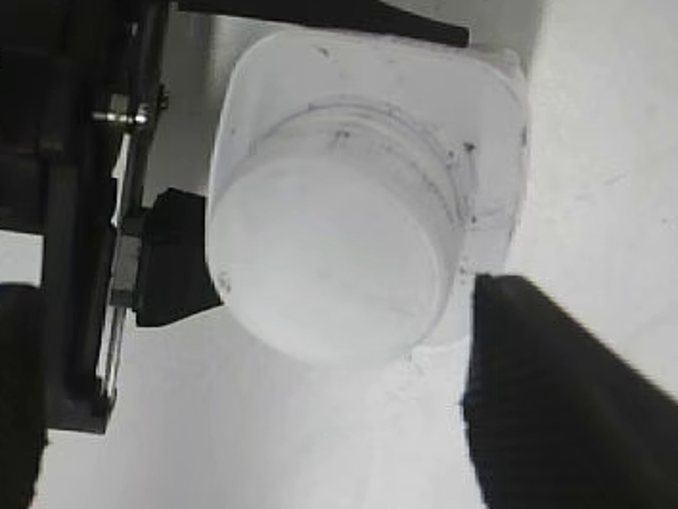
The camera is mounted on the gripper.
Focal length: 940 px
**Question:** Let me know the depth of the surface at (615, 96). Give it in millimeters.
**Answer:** around 249 millimeters

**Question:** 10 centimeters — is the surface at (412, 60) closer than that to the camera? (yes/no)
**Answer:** no

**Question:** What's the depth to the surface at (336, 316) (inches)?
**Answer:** around 5.9 inches

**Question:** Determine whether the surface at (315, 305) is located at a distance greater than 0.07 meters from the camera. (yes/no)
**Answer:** yes

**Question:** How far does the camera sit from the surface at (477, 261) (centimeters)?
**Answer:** around 16.7 centimeters

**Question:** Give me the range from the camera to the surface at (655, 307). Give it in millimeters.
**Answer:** around 270 millimeters

